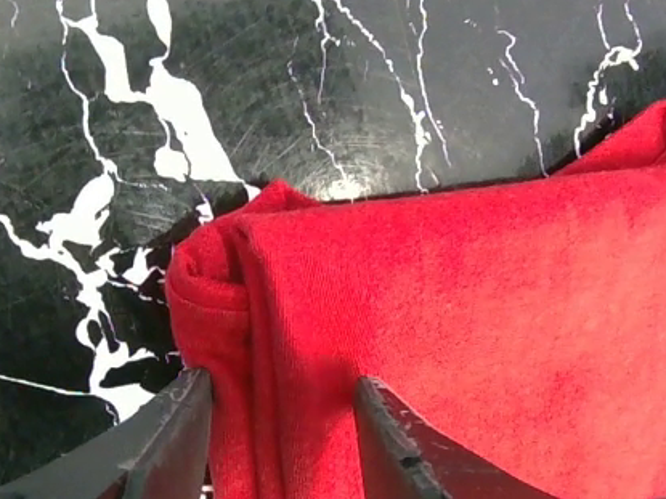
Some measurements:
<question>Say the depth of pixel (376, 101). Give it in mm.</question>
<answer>About 172 millimeters.</answer>
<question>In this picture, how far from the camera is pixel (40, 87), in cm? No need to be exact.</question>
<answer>About 13 centimeters.</answer>
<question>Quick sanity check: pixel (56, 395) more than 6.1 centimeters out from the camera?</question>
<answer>Yes.</answer>
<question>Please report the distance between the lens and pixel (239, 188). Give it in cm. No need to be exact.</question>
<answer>About 15 centimeters.</answer>
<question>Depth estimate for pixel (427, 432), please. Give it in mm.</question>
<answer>About 103 millimeters.</answer>
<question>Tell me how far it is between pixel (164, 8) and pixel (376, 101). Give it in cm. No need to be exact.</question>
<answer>About 6 centimeters.</answer>
